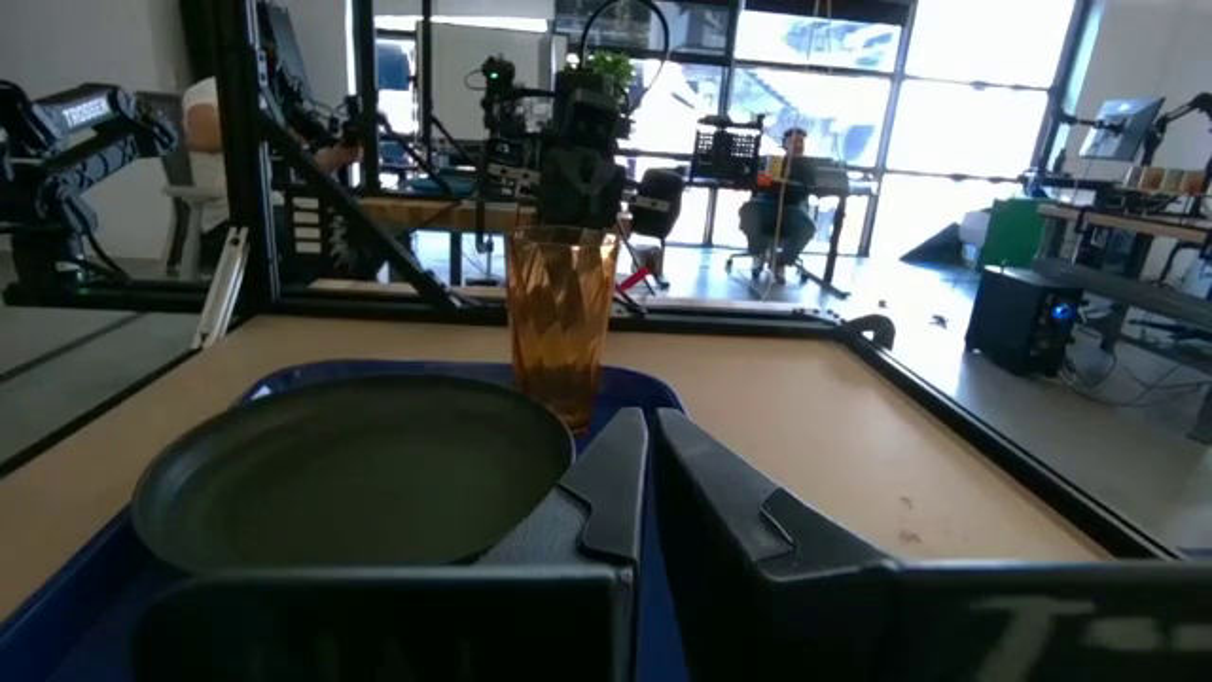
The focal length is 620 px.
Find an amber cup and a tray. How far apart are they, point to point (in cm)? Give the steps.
Amber cup: pixel (561, 258), depth ≈ 44.5 cm
Tray: pixel (69, 631), depth ≈ 28.2 cm
Difference in the image plane ≈ 29.0 cm
Depth difference = 44.5 - 28.2 = 16.3 cm
Total distance = √(difference in the image plane² + depth difference²) = √(29.0² + 16.3²) = 33.3 cm
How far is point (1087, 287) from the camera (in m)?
3.345
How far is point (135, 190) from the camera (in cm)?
390.8
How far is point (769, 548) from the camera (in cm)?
6.2
